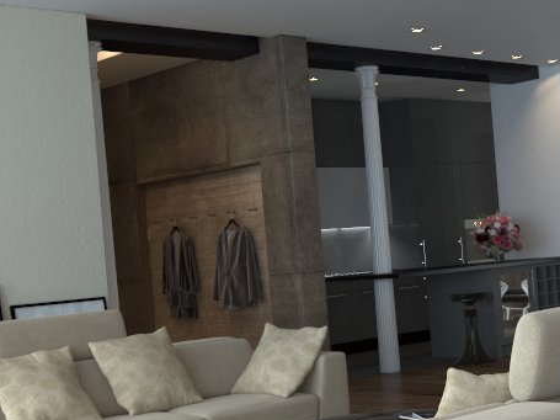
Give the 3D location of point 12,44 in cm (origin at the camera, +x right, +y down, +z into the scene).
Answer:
(-178, -110, 761)

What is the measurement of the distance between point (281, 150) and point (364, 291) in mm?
3813

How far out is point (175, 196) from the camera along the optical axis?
34.7ft

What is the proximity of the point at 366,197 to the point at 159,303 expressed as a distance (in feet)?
11.4

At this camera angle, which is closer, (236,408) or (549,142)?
(236,408)

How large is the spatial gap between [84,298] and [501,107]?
6143mm

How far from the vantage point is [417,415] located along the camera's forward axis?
493 centimetres

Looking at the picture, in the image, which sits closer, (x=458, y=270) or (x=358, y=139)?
(x=458, y=270)

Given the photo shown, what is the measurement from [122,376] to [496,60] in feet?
21.2

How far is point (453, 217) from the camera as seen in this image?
44.8ft

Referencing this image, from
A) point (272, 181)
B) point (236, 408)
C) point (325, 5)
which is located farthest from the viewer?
point (272, 181)

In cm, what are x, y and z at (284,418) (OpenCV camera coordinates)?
(3, 114, 597)

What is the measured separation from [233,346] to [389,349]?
3863mm

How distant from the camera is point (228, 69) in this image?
31.8ft

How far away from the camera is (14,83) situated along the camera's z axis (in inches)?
299

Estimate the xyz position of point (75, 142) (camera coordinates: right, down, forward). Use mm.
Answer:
(-1415, -468, 7840)

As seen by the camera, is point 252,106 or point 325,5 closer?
point 325,5

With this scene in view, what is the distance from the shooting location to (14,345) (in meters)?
5.81

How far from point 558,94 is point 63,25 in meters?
5.84

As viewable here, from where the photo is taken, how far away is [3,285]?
7413mm

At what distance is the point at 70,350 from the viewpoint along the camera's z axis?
5.99 metres

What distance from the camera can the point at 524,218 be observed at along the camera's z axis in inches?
472

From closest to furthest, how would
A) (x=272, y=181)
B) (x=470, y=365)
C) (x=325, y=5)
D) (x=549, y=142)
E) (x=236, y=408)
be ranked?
(x=236, y=408) < (x=325, y=5) < (x=272, y=181) < (x=470, y=365) < (x=549, y=142)
